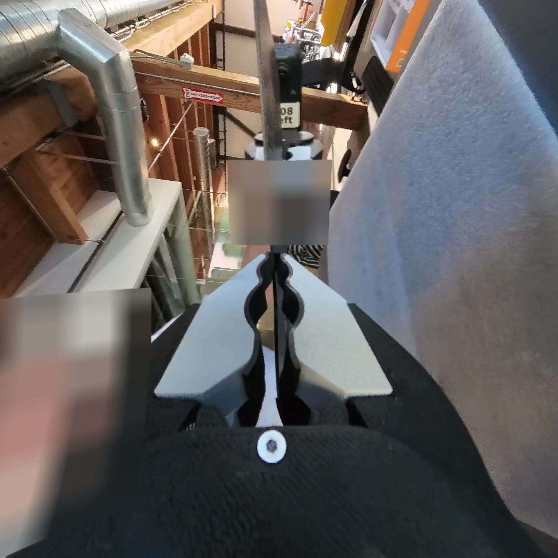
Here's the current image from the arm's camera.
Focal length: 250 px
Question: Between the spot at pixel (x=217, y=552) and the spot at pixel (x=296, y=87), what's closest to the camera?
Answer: That's the spot at pixel (x=217, y=552).

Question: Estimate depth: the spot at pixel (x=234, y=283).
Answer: 10.6 centimeters, roughly.

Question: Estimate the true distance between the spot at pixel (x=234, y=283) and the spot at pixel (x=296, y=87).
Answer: About 28.2 centimeters apart.

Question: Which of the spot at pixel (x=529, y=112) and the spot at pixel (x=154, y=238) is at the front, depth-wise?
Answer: The spot at pixel (x=529, y=112) is closest.

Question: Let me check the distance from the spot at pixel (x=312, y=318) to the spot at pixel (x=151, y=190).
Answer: They're about 425.4 centimeters apart.

